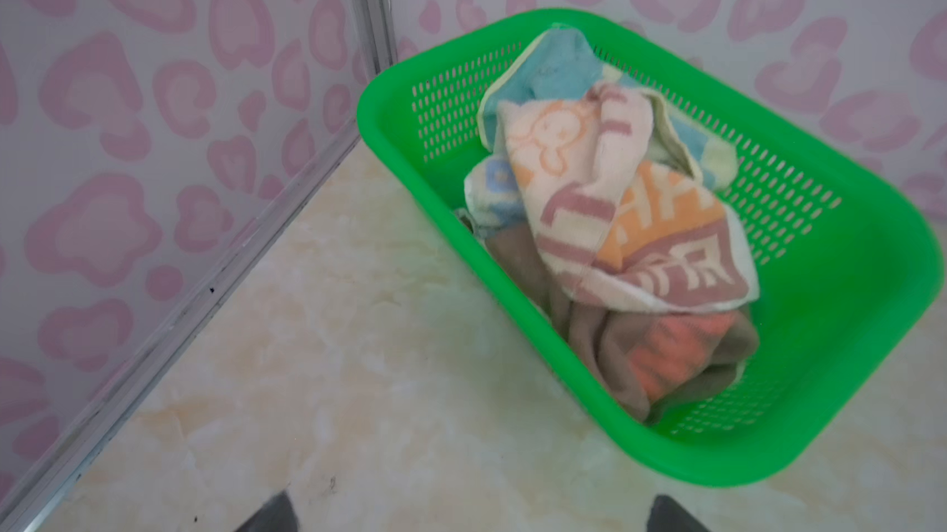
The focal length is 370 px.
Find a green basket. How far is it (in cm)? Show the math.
Pixel: (845, 248)
Edges: (451, 41), (848, 399)
Apparent span = sqrt((848 - 451)**2 + (399 - 41)**2) = 535 px
Real span ~ 37.5 cm
Depth = focal length * real span / apparent span = 370 * 37.5 / 535 = 25.9 cm
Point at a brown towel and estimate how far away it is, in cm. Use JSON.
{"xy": [660, 359], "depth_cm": 22.7}
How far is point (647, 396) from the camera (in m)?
0.232
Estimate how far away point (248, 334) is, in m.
0.315
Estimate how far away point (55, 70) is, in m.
0.247
